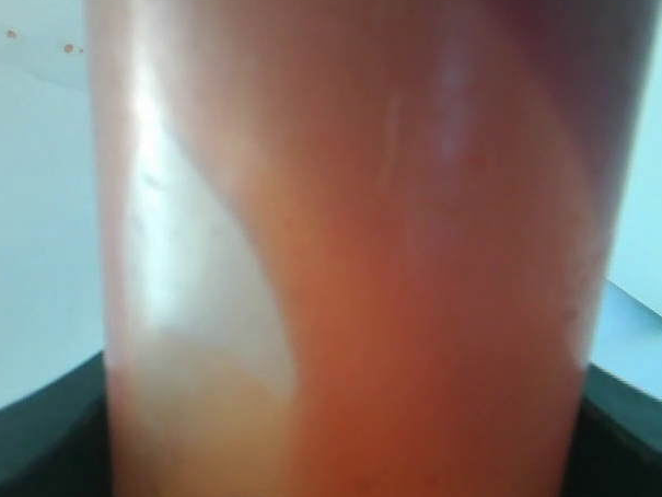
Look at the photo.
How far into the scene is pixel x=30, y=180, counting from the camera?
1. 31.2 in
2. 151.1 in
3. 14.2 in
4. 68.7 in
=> 3
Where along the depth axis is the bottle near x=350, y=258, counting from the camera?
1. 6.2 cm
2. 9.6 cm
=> 1
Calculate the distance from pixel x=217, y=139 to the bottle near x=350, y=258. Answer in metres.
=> 0.020 m
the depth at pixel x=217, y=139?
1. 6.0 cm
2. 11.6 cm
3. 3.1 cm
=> 1
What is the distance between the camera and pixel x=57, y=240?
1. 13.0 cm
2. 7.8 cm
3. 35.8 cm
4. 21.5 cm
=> 3
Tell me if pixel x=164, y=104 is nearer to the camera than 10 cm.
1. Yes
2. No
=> 1
